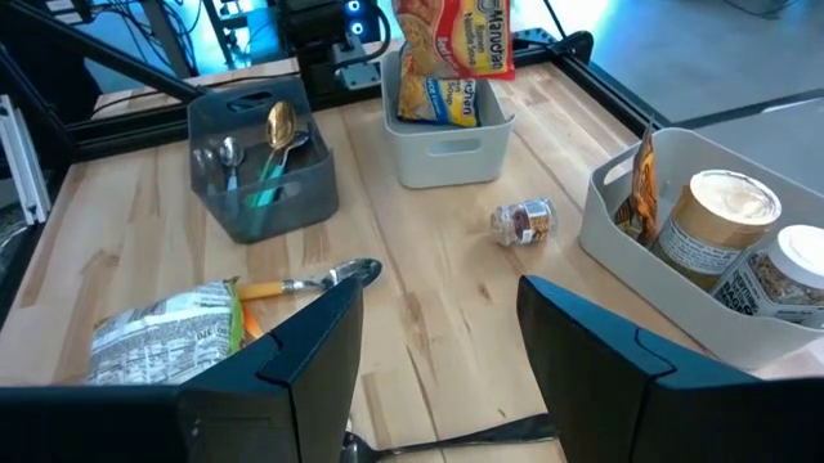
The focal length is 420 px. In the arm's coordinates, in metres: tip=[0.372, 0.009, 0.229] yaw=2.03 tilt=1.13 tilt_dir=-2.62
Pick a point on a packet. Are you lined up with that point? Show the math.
Packet: pixel (456, 30)
Going straight down, the gripper lands: below the picture
Error right in the picture ≈ 0.022 m
Error up in the picture ≈ 0.334 m
Picture right, in the arm's axes = (cos(yaw), sin(yaw)) = (cos(2.03), sin(2.03)) = (-0.443, 0.896)
Picture up, in the arm's axes = (-sin(yaw), cos(yaw)) = (-0.896, -0.443)
Move = error right × picture right + error up × picture up = 0.022 × (-0.443, 0.896) + 0.334 × (-0.896, -0.443) = (-0.309, -0.128) m
Goal = tip + move = (0.372, 0.009) + (-0.309, -0.128) = (0.063, -0.119) m
Length of the move = √((-0.309)² + (-0.128)²) = 0.334 m
Lined up (within 0.02 m)? 0.334 ≥ 0.02, so no
